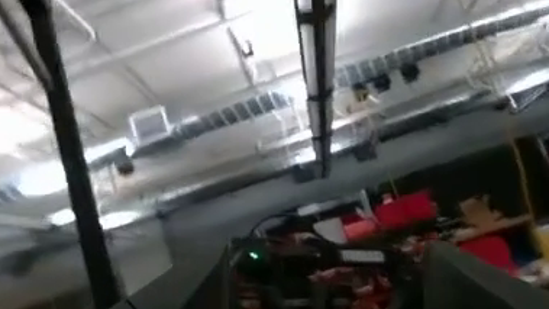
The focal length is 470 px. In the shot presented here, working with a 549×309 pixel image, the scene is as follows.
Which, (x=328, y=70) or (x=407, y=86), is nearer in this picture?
(x=328, y=70)

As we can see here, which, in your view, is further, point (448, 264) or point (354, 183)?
point (354, 183)

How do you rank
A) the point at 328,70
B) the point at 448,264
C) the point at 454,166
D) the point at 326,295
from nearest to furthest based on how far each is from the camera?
the point at 448,264 < the point at 326,295 < the point at 328,70 < the point at 454,166

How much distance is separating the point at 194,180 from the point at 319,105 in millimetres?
1801

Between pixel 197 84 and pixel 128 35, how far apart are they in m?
0.904

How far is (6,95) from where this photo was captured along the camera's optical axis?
304.7 centimetres

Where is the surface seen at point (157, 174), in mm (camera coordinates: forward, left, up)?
(4836, 1207, -213)

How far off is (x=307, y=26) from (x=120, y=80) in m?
1.655

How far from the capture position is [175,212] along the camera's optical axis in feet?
15.928

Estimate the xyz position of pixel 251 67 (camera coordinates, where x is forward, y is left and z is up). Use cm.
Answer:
(379.8, 18.5, 68.9)

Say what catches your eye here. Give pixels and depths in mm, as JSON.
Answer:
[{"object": "ceiling", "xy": [204, 105], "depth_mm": 4061}]

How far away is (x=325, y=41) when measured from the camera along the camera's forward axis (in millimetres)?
2568

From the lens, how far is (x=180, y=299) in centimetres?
7.3

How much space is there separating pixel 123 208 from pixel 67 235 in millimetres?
600

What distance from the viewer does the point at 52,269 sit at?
4.397m

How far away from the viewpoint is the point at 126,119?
156.81 inches

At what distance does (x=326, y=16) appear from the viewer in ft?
7.666

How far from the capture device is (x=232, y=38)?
3385 millimetres
